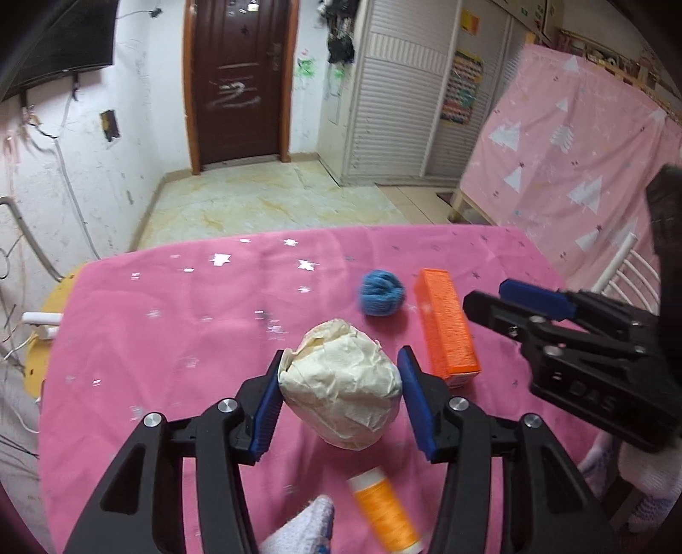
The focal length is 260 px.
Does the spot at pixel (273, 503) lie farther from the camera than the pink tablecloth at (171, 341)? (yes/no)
no
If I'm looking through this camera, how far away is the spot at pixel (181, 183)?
70 in
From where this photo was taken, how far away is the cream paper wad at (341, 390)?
4 in
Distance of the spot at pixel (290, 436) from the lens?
5 in
